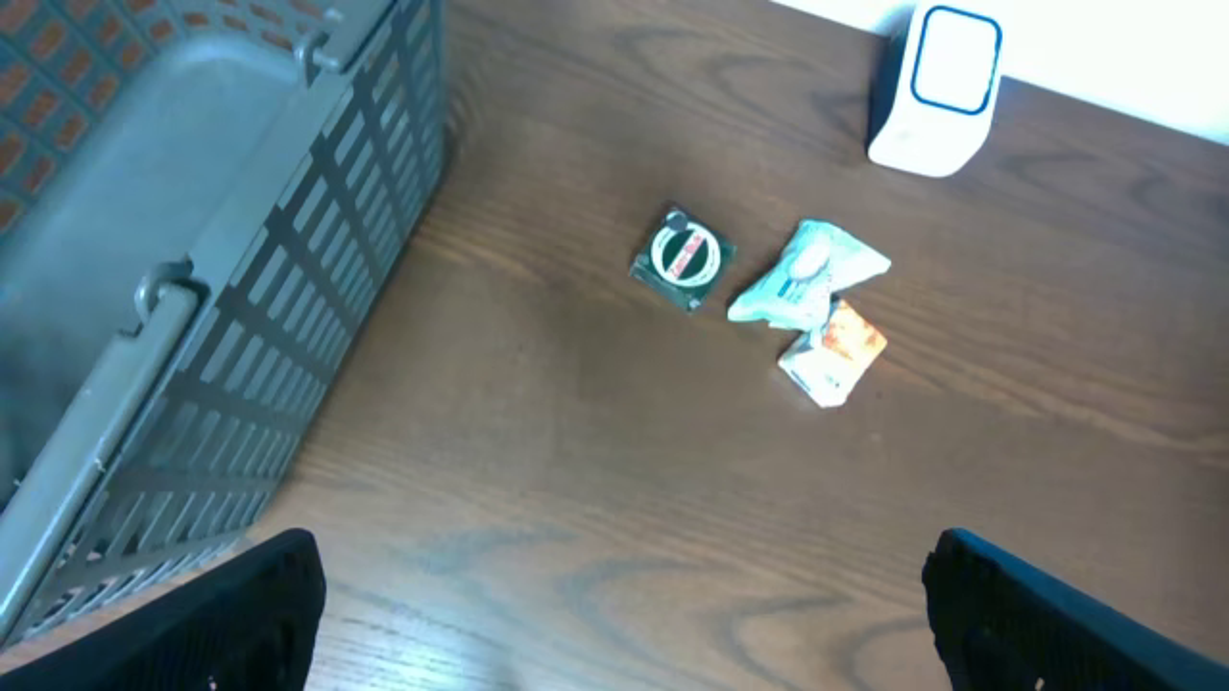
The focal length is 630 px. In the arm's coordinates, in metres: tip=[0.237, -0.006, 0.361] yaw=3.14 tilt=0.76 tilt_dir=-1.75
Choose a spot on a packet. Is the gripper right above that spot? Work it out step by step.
Packet: pixel (830, 260)
Where the gripper would land: (529, 538)
Gap right in the picture: about 0.225 m
Gap up in the picture: about 0.213 m
Picture right, in the arm's axes = (cos(yaw), sin(yaw)) = (cos(3.14), sin(3.14)) = (-1.000, 0.002)
Picture up, in the arm's axes = (-sin(yaw), cos(yaw)) = (-0.002, -1.000)
Move = gap right * picture right + gap up * picture up = 0.225 * (-1.000, 0.002) + 0.213 * (-0.002, -1.000) = (-0.225, -0.213) m
Goal = tip + move = (0.237, -0.006) + (-0.225, -0.213) = (0.012, -0.219) m
Distance to move = sqrt((-0.225)^2 + (-0.213)^2) = 0.310 m
Lined up (within 0.02 m)? 0.310 >= 0.02, so no
